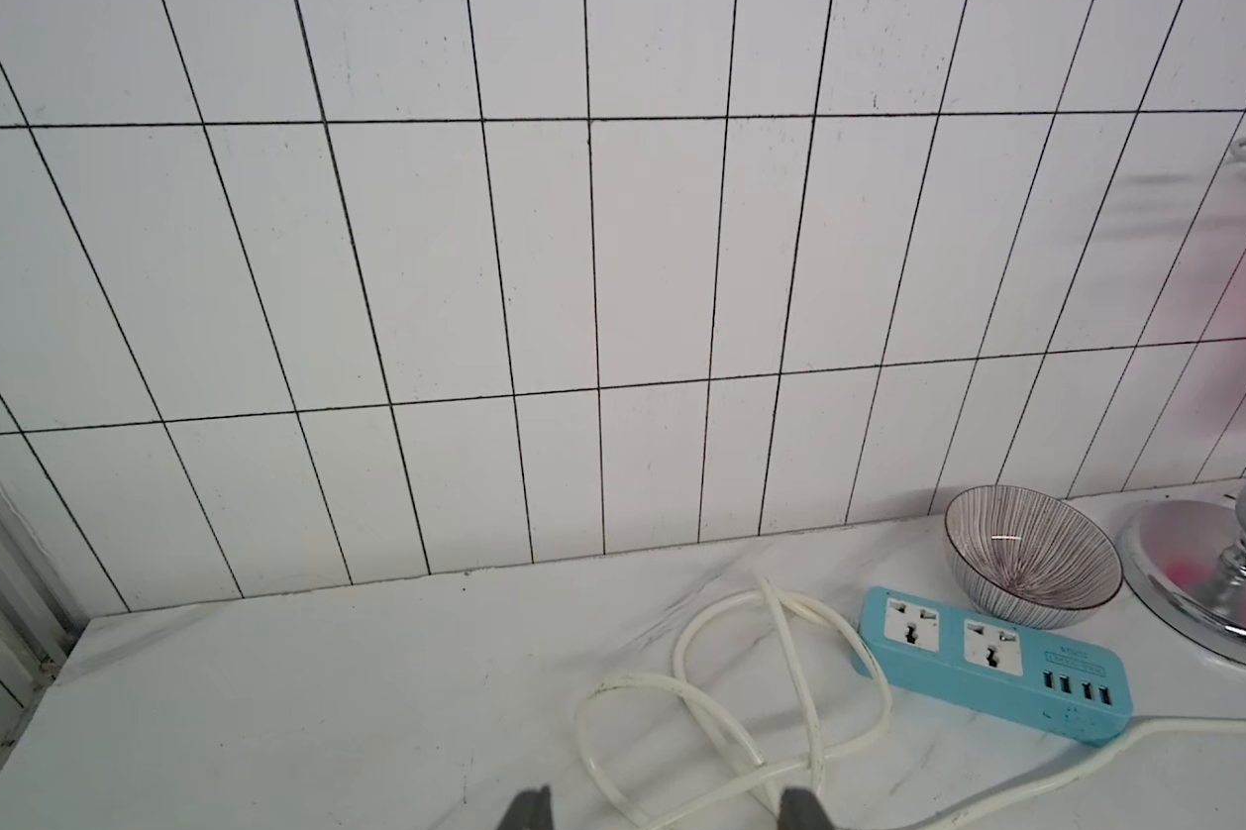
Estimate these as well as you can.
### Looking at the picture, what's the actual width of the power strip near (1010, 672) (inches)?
2.2 in

